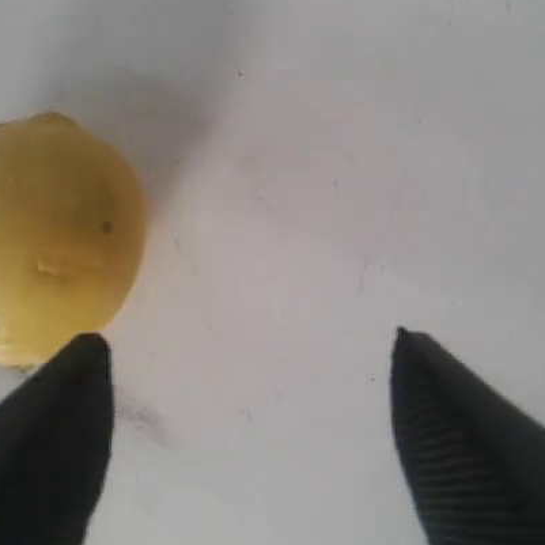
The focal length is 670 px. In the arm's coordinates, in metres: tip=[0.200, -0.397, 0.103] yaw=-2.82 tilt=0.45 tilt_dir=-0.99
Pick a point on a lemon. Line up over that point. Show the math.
Lemon: pixel (31, 215)
Going straight down, the gripper lands at: (279, 330)
Error right in the picture ≈ -0.053 m
Error up in the picture ≈ 0.031 m
Picture right, in the arm's axes = (cos(yaw), sin(yaw)) = (cos(-2.82), sin(-2.82)) = (-0.949, -0.316)
Picture up, in the arm's axes = (-sin(yaw), cos(yaw)) = (0.316, -0.949)
Move = error right × picture right + error up × picture up = -0.053 × (-0.949, -0.316) + 0.031 × (0.316, -0.949) = (0.060, -0.013) m
New position = tip + move = (0.200, -0.397) + (0.060, -0.013) = (0.260, -0.410) m
Length of the move = √(0.060² + (-0.013)²) = 0.061 m
Lined up to begin with (within 0.02 m)? 0.061 ≥ 0.02, so no
